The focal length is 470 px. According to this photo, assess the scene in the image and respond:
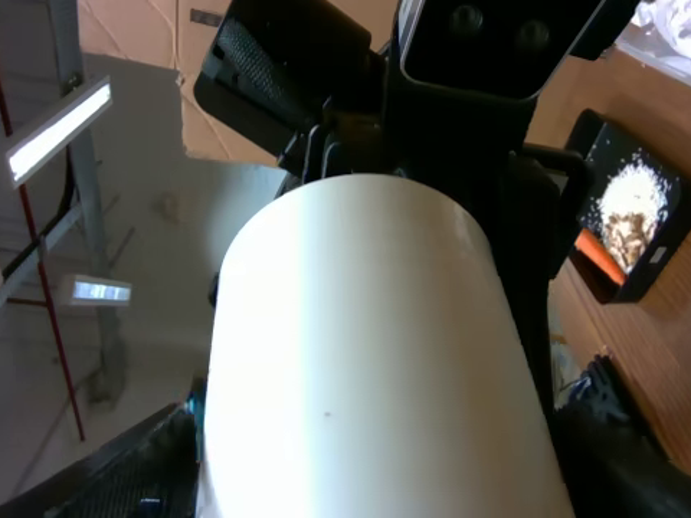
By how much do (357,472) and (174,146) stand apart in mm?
4379

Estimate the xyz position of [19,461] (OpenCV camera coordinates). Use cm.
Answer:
(-300.1, 186.8, 446.0)

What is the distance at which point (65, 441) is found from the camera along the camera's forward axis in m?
5.11

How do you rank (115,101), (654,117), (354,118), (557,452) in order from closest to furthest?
(557,452) < (354,118) < (654,117) < (115,101)

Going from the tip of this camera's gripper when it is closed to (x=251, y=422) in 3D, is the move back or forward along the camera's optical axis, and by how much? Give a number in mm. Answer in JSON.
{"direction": "back", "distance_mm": 23}

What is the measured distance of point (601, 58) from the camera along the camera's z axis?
2.369 ft

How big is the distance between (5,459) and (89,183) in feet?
8.38

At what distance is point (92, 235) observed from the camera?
14.184 feet

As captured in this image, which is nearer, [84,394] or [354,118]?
[354,118]

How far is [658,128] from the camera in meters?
0.58

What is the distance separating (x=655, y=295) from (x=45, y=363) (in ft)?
16.84

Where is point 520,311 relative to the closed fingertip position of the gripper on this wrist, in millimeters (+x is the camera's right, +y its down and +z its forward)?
(37, -22, 16)

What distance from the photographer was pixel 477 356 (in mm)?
75

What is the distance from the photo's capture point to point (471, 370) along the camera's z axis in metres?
0.07

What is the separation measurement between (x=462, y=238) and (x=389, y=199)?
1.8 centimetres

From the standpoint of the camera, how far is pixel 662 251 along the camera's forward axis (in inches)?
20.47

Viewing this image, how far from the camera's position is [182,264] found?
184.97 inches

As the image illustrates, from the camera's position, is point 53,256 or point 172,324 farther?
point 172,324

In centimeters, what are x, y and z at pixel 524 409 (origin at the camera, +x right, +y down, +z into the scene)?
(3.0, 2.5, 7.5)

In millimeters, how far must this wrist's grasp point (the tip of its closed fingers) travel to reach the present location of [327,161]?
72

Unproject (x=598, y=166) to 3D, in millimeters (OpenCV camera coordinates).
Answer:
(387, -142, 689)

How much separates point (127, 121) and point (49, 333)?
211.2 cm

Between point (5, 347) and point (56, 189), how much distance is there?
1369 millimetres

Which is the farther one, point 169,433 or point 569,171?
point 569,171

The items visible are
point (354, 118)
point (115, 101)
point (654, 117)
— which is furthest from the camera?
point (115, 101)

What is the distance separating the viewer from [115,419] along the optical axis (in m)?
5.41

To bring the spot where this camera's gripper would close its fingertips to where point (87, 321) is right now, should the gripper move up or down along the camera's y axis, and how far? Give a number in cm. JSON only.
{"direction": "down", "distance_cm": 59.0}
